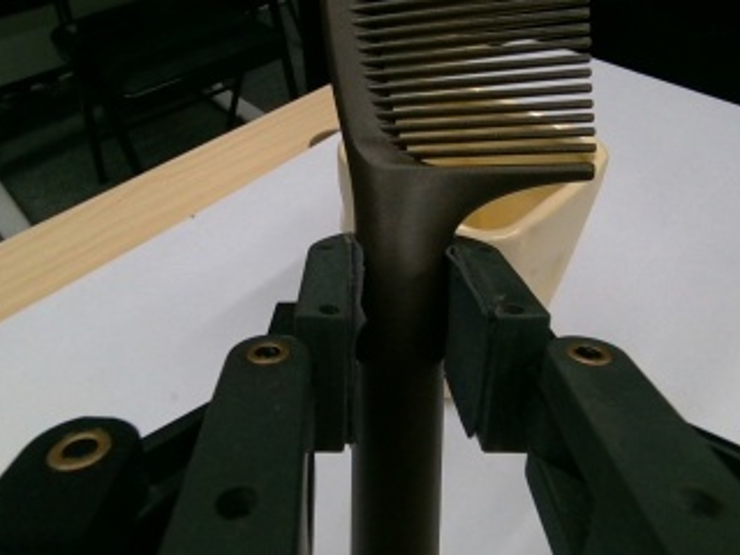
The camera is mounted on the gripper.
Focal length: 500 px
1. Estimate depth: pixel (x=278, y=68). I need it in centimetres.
187.1 cm
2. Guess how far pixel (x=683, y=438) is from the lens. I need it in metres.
0.057 m
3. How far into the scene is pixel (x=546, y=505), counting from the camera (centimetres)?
7.2 cm
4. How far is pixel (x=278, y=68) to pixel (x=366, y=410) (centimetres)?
197.6 cm
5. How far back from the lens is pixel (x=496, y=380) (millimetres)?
79 mm
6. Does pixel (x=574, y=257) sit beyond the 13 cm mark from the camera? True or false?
true
